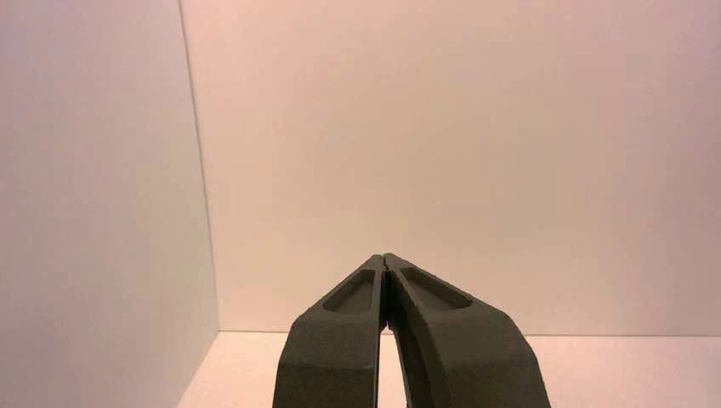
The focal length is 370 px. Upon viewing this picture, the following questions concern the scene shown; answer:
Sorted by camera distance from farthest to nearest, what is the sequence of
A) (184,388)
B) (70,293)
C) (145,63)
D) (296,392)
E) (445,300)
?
(184,388)
(145,63)
(70,293)
(445,300)
(296,392)

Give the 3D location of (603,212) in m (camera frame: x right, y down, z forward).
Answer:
(0.404, 0.011, 0.606)

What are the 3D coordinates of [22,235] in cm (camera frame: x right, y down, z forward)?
(-27.7, 2.4, 30.0)

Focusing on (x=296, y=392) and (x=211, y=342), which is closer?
(x=296, y=392)

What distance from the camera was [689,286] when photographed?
0.652 meters

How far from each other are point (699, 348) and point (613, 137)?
42.9 cm

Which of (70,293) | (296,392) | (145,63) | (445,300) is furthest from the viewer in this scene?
(145,63)

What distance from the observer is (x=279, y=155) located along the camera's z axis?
1.910ft

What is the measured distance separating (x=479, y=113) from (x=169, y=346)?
1.852 ft

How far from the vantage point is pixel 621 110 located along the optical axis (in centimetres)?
55.2

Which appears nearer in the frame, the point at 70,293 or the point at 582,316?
the point at 70,293

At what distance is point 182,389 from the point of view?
0.558 meters

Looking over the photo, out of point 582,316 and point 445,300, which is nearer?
point 445,300

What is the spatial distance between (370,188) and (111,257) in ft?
1.176

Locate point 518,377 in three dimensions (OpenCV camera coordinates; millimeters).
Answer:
(30, 33, 69)

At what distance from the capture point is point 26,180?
30.2 cm

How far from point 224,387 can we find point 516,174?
569 millimetres

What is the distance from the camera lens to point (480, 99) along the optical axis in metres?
0.547

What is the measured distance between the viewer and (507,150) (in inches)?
22.51

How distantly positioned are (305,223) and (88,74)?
352 millimetres

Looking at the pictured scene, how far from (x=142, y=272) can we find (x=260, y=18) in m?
0.378

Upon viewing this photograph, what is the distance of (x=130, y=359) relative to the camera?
438 millimetres

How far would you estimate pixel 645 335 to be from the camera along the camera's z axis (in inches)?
26.93
